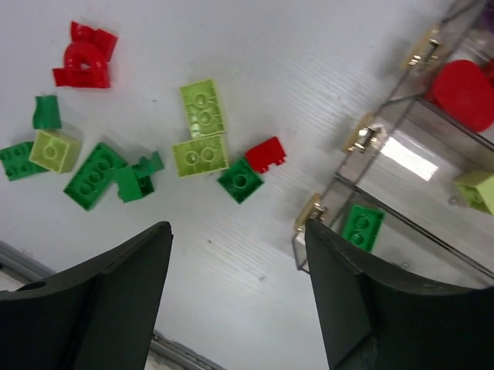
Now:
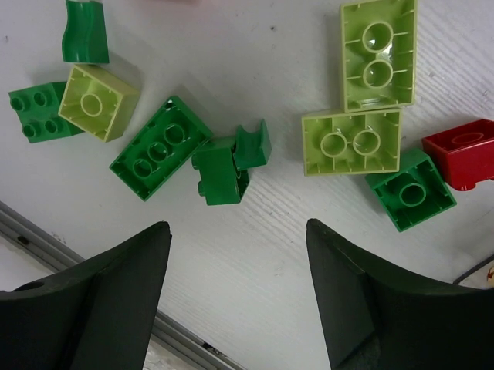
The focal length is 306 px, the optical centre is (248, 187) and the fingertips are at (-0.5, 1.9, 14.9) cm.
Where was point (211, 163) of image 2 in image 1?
[123, 176]
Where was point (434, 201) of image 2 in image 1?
[252, 183]
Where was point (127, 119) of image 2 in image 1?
[74, 159]
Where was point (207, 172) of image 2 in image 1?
[121, 182]
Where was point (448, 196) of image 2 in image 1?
[258, 178]
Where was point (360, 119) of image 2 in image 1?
[201, 142]
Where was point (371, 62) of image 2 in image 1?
[200, 112]
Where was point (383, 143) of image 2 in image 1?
[217, 154]
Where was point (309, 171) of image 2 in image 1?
[181, 174]
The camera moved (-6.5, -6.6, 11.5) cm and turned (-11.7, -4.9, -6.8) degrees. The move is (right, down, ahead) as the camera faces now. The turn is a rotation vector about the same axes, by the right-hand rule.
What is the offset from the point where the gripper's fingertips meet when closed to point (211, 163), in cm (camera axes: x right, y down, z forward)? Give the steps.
In image 1: (123, 176)
Lens distortion: small
With the camera's turn undone = (123, 176) rotated by (11.7, 4.9, 6.8) degrees = (155, 100)
Parallax in y = 100 - 163 = -63 px
Pixels from centre = 100 - 187 = -87 px
Depth = (focal length * move down - pixels from centre * move ahead) / parallax = (306 * (-6.6) - (-87) * 11.5) / (-63) = (-2019.6 - (-1000.5)) / (-63) = -1019.1 / (-63) = 16.2 cm
Right of the camera = (x - centre x) * depth / focal length = (211 - 248) * 16.2 / 306 = -2.0 cm
Down from the camera = (y - centre y) * depth / focal length = (163 - 187) * 16.2 / 306 = -1.3 cm
From the fingertips = (right, down, depth) - fingertips = (-2.0, -1.3, 16.2) - (-0.5, 1.9, 14.9) = (-1.5, -3.2, 1.3) cm
Between the fingers? no
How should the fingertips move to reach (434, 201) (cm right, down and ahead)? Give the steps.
In image 1: (252, 183)
Lens distortion: small
With the camera's turn undone = (252, 183) rotated by (11.7, 4.9, 6.8) degrees = (283, 121)
Parallax in x = 283 - 434 = -151 px
Pixels from centre = 283 - 248 = 35 px
Depth = (focal length * move right - pixels from centre * move ahead) / parallax = (306 * (-6.5) - 35 * 11.5) / (-151) = (-1989 - 402.5) / (-151) = -2391.5 / (-151) = 15.8 cm
Right of the camera = (x - centre x) * depth / focal length = (434 - 248) * 15.8 / 306 = 9.6 cm
Down from the camera = (y - centre y) * depth / focal length = (201 - 187) * 15.8 / 306 = 0.7 cm
From the fingertips = (right, down, depth) - fingertips = (9.6, 0.7, 15.8) - (-0.5, 1.9, 14.9) = (10.1, -1.2, 0.9) cm
Between the fingers? no
